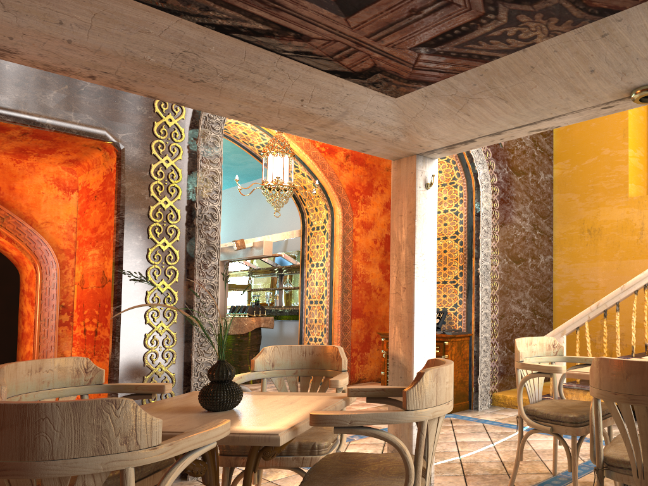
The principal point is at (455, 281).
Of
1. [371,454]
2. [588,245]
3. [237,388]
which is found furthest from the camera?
[588,245]

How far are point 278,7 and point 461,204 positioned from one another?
18.6ft

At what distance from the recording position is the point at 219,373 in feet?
8.33

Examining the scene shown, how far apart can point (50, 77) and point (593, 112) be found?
3.85 metres

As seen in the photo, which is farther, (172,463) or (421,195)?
(421,195)

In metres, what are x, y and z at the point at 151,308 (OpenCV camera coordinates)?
(-2.44, 0.22, 4.35)

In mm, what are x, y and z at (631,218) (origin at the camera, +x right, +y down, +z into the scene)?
(2655, -955, 8092)

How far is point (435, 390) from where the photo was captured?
2.32 m

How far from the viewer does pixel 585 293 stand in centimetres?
856

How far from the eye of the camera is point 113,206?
4.25 meters

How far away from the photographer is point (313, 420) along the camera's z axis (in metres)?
2.18

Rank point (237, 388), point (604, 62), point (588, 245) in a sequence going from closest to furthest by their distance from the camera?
point (604, 62), point (237, 388), point (588, 245)

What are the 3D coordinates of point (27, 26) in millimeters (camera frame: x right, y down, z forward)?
(-1572, -929, 1967)

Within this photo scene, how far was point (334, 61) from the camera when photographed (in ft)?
8.08

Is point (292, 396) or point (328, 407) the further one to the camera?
point (292, 396)

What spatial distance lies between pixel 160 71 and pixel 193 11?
42 cm

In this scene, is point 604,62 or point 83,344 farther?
point 83,344

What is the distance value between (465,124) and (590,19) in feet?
3.51

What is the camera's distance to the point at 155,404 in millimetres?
2735

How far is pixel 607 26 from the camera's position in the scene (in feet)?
7.07

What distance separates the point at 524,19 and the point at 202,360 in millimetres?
3792

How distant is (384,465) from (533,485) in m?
2.09

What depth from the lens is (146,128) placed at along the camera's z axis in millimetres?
4366
